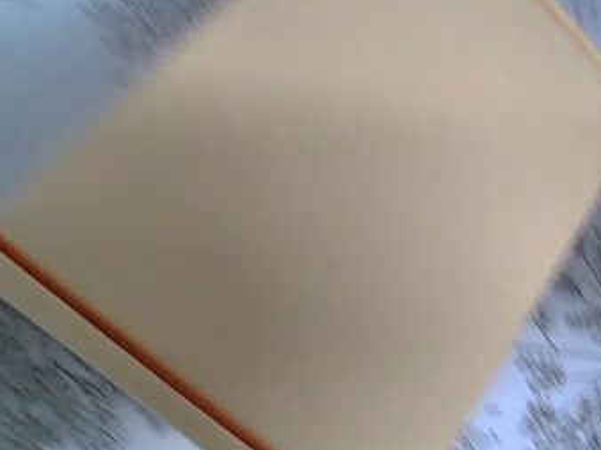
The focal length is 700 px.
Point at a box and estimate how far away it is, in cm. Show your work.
Location: (315, 198)
Endpoints: (180, 44), (492, 380)
Apparent size = √((492 - 180)² + (380 - 44)²) = 459 px
True size ≈ 10.3 cm
Distance = focal length × true size / apparent size = 700 × 10.3 / 459 = 15.7 cm
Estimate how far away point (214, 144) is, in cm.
14.5
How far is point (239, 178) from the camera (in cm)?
14.6
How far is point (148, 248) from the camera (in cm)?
13.5
